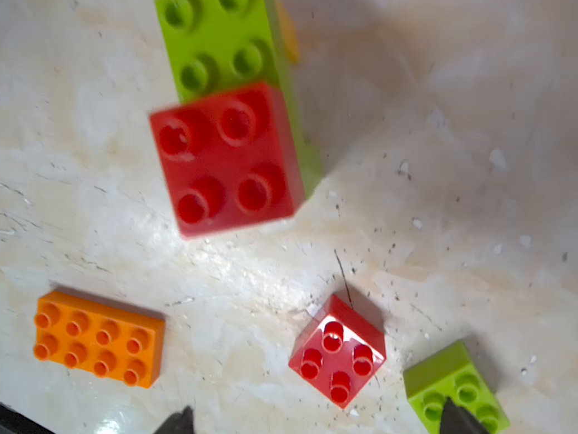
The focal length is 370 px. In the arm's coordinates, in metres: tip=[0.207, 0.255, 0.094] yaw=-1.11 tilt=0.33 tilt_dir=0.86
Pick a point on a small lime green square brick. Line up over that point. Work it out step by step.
Small lime green square brick: at (442, 377)
Going straight down, the gripper lands at: (340, 317)
Offset right in the picture ≈ 0.044 m
Offset up in the picture ≈ -0.023 m
Picture right, in the arm's axes = (cos(yaw), sin(yaw)) = (cos(-1.11), sin(-1.11)) = (0.445, -0.896)
Picture up, in the arm's axes = (-sin(yaw), cos(yaw)) = (0.896, 0.445)
Move = offset right * picture right + offset up * picture up = 0.044 * (0.445, -0.896) + (-0.023) * (0.896, 0.445) = (-0.001, -0.050) m
Goal = tip + move = (0.207, 0.255) + (-0.001, -0.050) = (0.206, 0.205) m
Distance to move = sqrt((-0.001)^2 + (-0.050)^2) = 0.050 m
Lined up already (within 0.02 m)? 0.050 >= 0.02, so no
